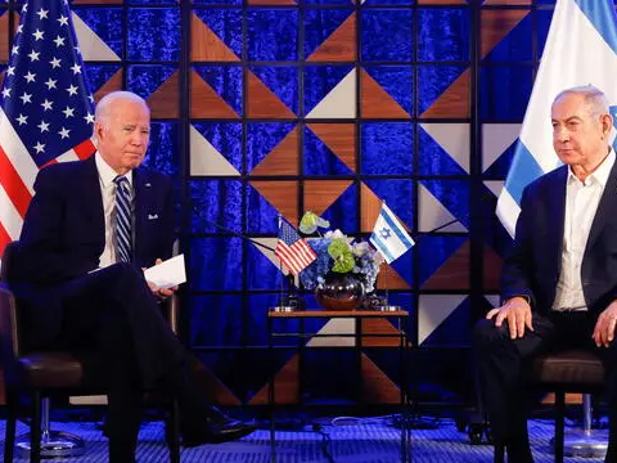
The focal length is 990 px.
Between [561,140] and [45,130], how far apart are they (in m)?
2.66

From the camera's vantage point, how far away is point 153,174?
4337 mm

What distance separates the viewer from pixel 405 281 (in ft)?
18.6

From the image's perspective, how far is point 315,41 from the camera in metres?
5.71

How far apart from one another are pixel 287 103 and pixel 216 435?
253cm

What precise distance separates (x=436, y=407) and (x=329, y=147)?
160cm

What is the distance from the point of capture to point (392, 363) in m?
5.64

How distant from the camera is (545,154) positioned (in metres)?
5.01

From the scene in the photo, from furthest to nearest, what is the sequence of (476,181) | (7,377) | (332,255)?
(476,181)
(332,255)
(7,377)

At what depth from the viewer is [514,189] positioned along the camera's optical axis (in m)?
5.02

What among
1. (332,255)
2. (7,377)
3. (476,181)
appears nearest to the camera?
(7,377)

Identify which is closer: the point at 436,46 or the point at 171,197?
the point at 171,197

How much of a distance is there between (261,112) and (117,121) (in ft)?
5.25

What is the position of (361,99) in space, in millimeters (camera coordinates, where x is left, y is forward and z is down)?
(-308, 5708, -760)

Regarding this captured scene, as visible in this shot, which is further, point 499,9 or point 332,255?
point 499,9

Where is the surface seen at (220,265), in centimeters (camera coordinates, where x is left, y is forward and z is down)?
(50, 569, 20)

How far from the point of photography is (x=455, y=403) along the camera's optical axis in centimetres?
558

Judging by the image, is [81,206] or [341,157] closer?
[81,206]

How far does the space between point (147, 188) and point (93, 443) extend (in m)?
1.46

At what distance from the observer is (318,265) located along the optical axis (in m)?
4.47

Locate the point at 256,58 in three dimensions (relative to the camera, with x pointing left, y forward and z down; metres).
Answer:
(0.30, 5.71, -1.00)

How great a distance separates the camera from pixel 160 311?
3644mm

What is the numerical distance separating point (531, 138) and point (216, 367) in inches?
85.5
